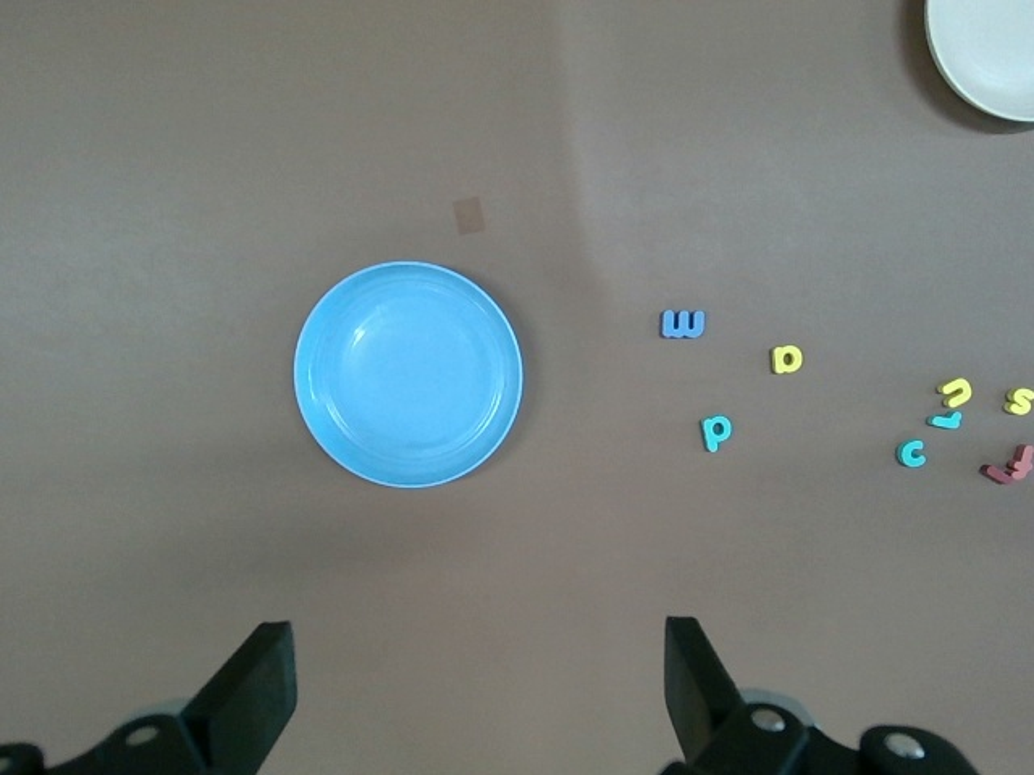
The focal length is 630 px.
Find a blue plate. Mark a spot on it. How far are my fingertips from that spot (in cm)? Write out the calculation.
Where the fingertips would meet: pixel (482, 631), depth ~ 16.4 cm
Blue plate: pixel (407, 359), depth ~ 56.0 cm
Forward = object depth - fingertip depth = 56.0 - 16.4 = 39.6 cm
Right of the fingertips ~ -9.2 cm
Down from the fingertips ~ -9.4 cm
Total distance = sqrt(forward**2 + right**2 + down**2) = sqrt(39.6**2 + (-9.2)**2 + (-9.4)**2) = 41.7 cm
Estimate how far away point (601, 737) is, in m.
0.616
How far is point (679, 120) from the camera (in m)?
0.540
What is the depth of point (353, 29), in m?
0.526
